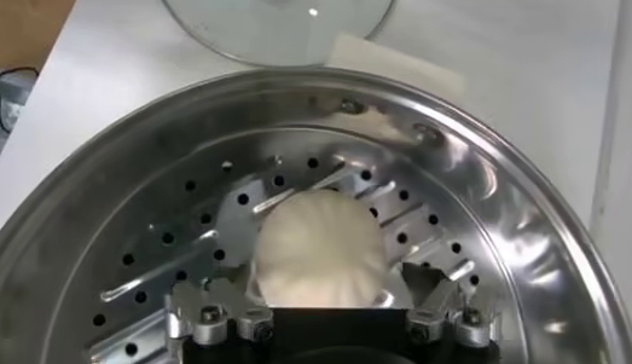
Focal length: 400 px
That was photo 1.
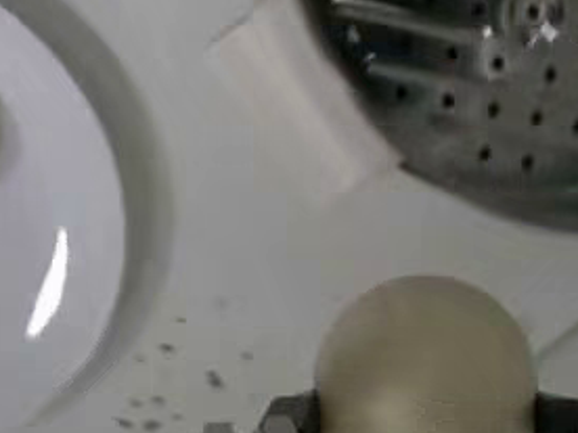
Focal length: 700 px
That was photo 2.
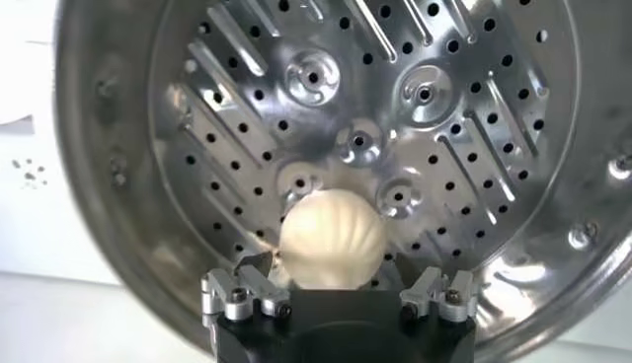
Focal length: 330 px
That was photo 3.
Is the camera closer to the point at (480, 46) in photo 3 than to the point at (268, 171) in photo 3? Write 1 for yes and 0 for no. 1
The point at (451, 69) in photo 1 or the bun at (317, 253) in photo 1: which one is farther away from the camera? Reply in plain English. Of the point at (451, 69) in photo 1 and the bun at (317, 253) in photo 1, the more distant from the viewpoint is the point at (451, 69) in photo 1.
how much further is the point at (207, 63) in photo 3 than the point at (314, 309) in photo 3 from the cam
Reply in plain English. The distance from the camera to the point at (207, 63) in photo 3 exceeds that to the point at (314, 309) in photo 3 by 0.055 m.
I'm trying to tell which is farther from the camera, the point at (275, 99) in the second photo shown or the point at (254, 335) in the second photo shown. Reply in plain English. Of the point at (275, 99) in the second photo shown and the point at (254, 335) in the second photo shown, the one with the larger depth is the point at (254, 335) in the second photo shown.
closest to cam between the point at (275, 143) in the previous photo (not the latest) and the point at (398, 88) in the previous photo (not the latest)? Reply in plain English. Of the point at (275, 143) in the previous photo (not the latest) and the point at (398, 88) in the previous photo (not the latest), the one in front from the camera's view is the point at (275, 143) in the previous photo (not the latest).
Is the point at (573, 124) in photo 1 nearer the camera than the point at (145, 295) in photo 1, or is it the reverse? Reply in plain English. Checking the point at (573, 124) in photo 1 against the point at (145, 295) in photo 1, the one with less depth is the point at (145, 295) in photo 1.
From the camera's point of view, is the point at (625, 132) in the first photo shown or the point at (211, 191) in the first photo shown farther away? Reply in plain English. Comparing the point at (625, 132) in the first photo shown and the point at (211, 191) in the first photo shown, the more distant object is the point at (625, 132) in the first photo shown.
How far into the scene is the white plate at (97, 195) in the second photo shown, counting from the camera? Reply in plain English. The range from the camera to the white plate at (97, 195) in the second photo shown is 0.449 m.
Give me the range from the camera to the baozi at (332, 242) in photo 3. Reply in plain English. The baozi at (332, 242) in photo 3 sits 0.233 m from the camera.
